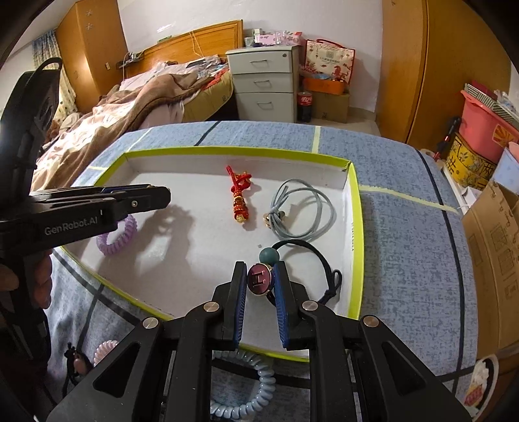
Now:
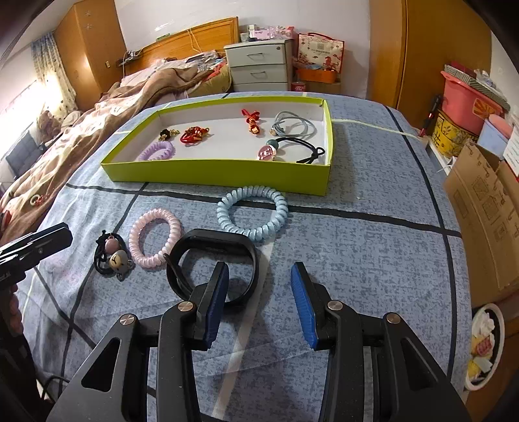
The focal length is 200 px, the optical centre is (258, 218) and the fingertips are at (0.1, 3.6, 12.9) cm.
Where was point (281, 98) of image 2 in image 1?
[285, 154]
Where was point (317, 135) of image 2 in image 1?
[335, 226]
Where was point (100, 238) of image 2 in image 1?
[69, 351]
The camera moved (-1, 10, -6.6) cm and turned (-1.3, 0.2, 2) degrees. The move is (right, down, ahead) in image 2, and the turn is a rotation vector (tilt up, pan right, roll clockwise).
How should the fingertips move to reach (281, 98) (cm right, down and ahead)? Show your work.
Match in image 1: (285, 154)
Lens distortion: too large to triangulate
Estimated depth: about 23.4 cm
Right of the camera: about 3.1 cm
Down from the camera: about -16.1 cm
Offset = (right, down, depth) - fingertips = (3.1, -16.1, 23.4) - (0.1, 3.6, 12.9) = (3.0, -19.7, 10.5) cm
Between the fingers? no
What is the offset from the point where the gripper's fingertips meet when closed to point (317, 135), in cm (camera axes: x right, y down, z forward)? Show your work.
Match in image 1: (335, 226)
Lens distortion: too large to triangulate
Estimated depth: about 21.6 cm
Right of the camera: about 7.0 cm
Down from the camera: about -9.8 cm
Offset = (right, down, depth) - fingertips = (7.0, -9.8, 21.6) - (0.1, 3.6, 12.9) = (6.9, -13.4, 8.7) cm
Between the fingers? no
